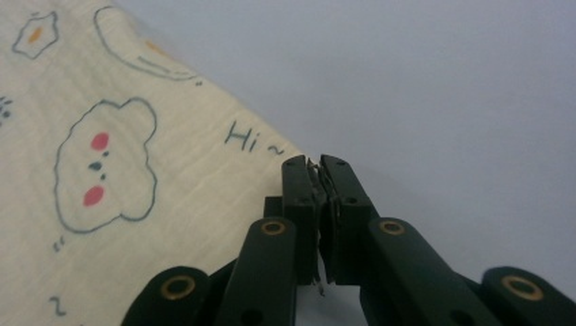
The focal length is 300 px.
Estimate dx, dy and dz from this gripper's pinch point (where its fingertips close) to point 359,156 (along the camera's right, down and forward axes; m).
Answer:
(0.022, -0.009, 0.015)

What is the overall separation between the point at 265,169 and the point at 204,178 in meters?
0.02

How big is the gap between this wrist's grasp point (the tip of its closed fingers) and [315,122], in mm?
35

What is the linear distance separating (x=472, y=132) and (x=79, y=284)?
16.2 centimetres

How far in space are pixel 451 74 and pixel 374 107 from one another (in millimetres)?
44

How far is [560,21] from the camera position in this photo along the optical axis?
15.3 centimetres

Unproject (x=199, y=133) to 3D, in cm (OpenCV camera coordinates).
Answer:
(-3.8, -1.2, 12.6)

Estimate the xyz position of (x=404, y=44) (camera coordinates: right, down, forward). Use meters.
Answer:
(0.061, -0.062, 0.153)

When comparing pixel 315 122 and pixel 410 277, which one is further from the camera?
pixel 315 122

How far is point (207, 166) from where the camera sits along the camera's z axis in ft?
0.38

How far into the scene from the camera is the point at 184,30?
17.0cm

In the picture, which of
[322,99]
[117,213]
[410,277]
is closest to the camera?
[410,277]

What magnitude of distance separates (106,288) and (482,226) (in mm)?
135

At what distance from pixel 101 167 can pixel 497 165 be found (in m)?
0.17

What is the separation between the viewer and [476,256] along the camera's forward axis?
0.11 meters

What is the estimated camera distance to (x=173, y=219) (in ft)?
0.34

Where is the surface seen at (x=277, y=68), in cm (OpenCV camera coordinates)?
(-0.5, -4.9, 15.2)

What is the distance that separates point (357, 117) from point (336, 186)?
65mm

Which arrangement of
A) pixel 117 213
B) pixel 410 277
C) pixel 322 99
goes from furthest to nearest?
pixel 322 99 > pixel 117 213 > pixel 410 277

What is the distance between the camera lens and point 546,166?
0.396 feet

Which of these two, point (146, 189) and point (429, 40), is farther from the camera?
point (429, 40)

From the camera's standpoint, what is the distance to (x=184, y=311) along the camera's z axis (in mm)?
50

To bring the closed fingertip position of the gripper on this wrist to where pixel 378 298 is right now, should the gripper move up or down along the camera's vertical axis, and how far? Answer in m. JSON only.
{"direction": "down", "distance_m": 0.023}

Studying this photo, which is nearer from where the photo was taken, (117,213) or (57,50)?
(117,213)

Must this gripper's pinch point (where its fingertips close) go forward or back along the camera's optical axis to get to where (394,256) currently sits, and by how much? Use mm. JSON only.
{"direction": "back", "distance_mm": 52}

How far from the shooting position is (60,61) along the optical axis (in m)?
0.17

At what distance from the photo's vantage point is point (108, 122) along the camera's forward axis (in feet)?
0.45
